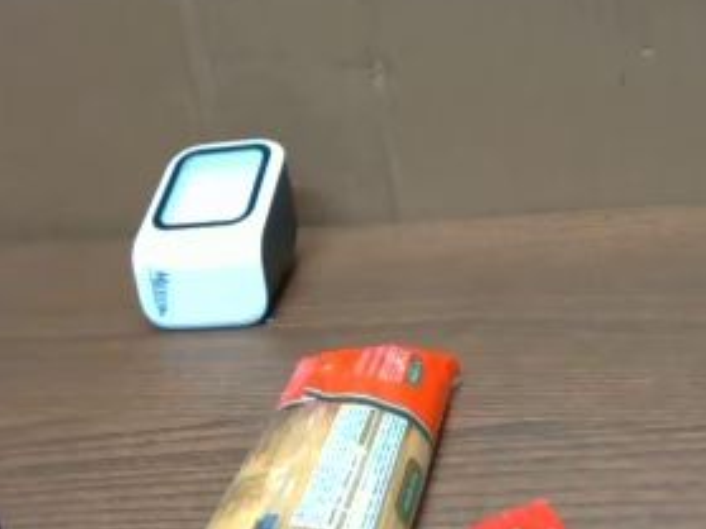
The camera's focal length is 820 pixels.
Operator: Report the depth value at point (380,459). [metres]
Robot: 0.346 m
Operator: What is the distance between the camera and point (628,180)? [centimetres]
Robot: 59.4 cm
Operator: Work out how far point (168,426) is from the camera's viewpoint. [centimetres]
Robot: 45.4 cm
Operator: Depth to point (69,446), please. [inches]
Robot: 17.9 in
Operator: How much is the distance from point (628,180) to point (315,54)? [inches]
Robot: 9.9 in
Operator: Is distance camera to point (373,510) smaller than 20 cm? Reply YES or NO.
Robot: NO
